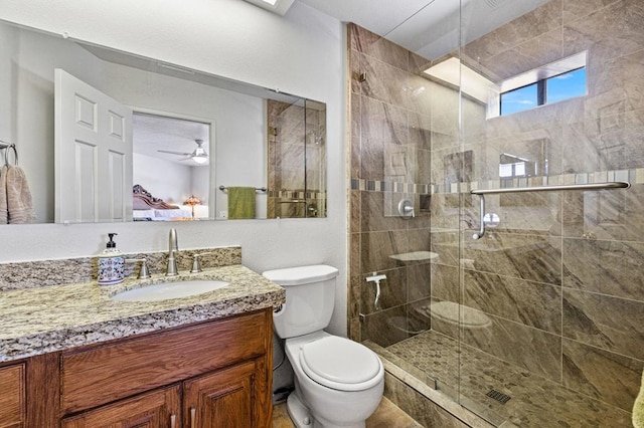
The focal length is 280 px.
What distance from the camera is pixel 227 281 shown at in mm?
1218

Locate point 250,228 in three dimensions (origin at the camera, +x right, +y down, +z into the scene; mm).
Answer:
(-407, 83, 1605)

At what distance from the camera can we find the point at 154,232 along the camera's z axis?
1.33m

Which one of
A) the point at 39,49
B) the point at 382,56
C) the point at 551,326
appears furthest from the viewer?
the point at 382,56

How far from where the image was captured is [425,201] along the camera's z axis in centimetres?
225

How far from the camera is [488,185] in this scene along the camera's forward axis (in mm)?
2025

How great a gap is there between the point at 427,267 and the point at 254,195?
4.92ft

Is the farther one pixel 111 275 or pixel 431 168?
pixel 431 168

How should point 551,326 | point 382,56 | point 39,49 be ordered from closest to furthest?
point 39,49
point 551,326
point 382,56

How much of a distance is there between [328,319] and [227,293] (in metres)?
0.82

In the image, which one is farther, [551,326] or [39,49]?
[551,326]

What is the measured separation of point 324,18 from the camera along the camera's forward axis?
6.14 ft

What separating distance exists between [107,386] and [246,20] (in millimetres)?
1764

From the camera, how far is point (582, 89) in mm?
1636

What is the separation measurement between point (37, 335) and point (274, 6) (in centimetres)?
178

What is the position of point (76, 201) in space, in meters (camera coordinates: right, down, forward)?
(-1.01, -0.05, 1.17)

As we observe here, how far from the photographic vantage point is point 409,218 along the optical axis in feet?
7.22

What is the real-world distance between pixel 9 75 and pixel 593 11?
2805 millimetres

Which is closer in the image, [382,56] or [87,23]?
[87,23]

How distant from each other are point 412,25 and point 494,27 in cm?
56

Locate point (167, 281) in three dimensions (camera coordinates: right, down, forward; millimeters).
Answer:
(-662, 291, 1217)

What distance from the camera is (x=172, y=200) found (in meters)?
1.38

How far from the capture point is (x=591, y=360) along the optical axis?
5.20 feet
